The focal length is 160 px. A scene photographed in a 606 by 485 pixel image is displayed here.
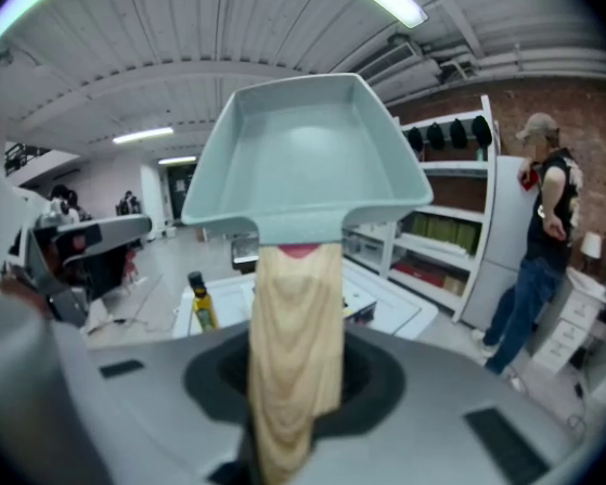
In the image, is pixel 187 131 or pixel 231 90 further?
pixel 187 131

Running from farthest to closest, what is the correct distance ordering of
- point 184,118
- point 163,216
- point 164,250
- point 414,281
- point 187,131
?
point 163,216
point 164,250
point 187,131
point 184,118
point 414,281

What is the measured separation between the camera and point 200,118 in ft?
8.495

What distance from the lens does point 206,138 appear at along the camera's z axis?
3.792m

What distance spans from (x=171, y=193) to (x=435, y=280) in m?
8.782

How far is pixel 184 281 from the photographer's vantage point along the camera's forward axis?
6.690 ft

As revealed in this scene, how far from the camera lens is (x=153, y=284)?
1860 millimetres

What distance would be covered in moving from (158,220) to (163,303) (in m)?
4.628

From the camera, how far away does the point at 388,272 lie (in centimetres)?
196.2

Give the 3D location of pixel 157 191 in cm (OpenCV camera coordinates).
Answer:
(-511.0, -176.6, 440.7)

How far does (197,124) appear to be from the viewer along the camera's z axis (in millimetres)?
2735

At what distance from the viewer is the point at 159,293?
66.70 inches

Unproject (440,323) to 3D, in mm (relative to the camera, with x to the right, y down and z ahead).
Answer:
(1333, 795, 1221)

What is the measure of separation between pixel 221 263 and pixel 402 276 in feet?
9.342

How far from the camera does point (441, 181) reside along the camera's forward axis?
155.3cm

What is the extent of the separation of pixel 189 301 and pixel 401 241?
198.7 cm

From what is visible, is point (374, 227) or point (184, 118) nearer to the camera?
point (374, 227)
